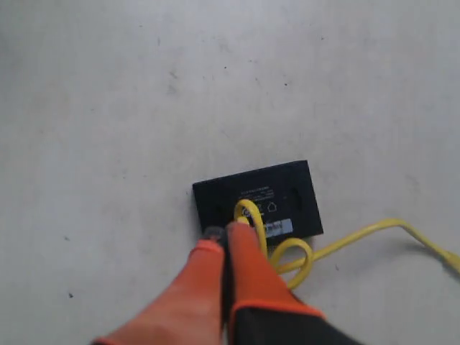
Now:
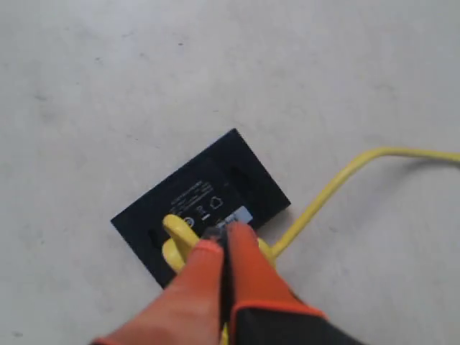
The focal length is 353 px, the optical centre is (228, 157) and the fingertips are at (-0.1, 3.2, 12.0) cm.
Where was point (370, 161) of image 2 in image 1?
[391, 226]
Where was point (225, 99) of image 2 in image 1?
[301, 137]
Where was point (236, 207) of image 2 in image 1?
[284, 217]
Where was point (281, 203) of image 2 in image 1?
[316, 230]
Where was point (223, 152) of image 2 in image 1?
[292, 173]
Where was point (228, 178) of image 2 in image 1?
[287, 194]
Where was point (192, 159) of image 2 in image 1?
[264, 168]
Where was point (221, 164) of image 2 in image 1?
[286, 182]
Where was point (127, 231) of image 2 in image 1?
[200, 198]
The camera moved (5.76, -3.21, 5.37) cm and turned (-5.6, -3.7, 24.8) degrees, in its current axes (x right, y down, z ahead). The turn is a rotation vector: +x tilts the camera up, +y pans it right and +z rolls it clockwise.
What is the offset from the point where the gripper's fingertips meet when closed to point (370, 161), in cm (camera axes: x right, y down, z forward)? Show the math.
In image 1: (391, 226)
Lens distortion: small
With the camera's turn undone = (391, 226) rotated by (5.6, 3.7, -24.8) degrees = (425, 112)
Shift in x = 425 - 370 = 55 px
Pixels from centre = 425 - 228 = 197 px
Depth = (focal length * move right - pixels from centre * move ahead) / shift = (353 * 5.76 - 197 * 5.37) / 55 = (2033.28 - 1057.89) / 55 = 975.39 / 55 = 17.7 cm
Right of the camera = (x - centre x) * depth / focal length = (370 - 228) * 17.7 / 353 = 7.1 cm
Down from the camera = (y - centre y) * depth / focal length = (161 - 157) * 17.7 / 353 = 0.2 cm
Offset = (right, down, depth) - fingertips = (7.1, 0.2, 17.7) - (-0.1, 3.2, 12.0) = (7.2, -3.0, 5.7) cm
If I closed now, would that point be between the fingertips? no
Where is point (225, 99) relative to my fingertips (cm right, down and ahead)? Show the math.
In image 1: (301, 137)
Lens distortion: small
With the camera's turn undone = (301, 137) rotated by (5.6, 3.7, -24.8) degrees = (303, 68)
Shift in x = 303 - 225 = 78 px
Pixels from centre = 303 - 228 = 75 px
Depth = (focal length * move right - pixels from centre * move ahead) / shift = (353 * 5.76 - 75 * 5.37) / 78 = (2033.28 - 402.75) / 78 = 1630.53 / 78 = 20.9 cm
Right of the camera = (x - centre x) * depth / focal length = (225 - 228) * 20.9 / 353 = -0.2 cm
Down from the camera = (y - centre y) * depth / focal length = (99 - 157) * 20.9 / 353 = -3.4 cm
Offset = (right, down, depth) - fingertips = (-0.2, -3.4, 20.9) - (-0.1, 3.2, 12.0) = (-0.1, -6.6, 8.9) cm
If I closed now, would that point be between the fingertips? no
